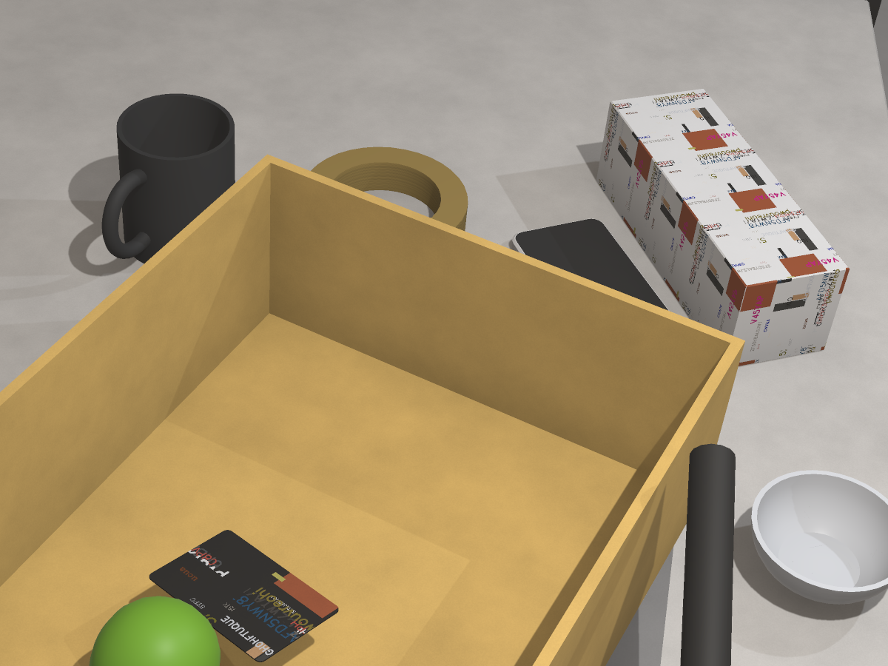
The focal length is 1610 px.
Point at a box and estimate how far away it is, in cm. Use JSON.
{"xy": [720, 225], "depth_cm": 101.2}
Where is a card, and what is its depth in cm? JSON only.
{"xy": [244, 595], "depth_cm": 80.5}
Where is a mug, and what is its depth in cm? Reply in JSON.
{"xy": [166, 181], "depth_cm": 99.7}
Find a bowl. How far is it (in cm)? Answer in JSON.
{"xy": [823, 536], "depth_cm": 91.0}
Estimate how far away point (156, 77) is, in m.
1.211
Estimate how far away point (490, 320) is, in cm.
92.6
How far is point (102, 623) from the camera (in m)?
0.826
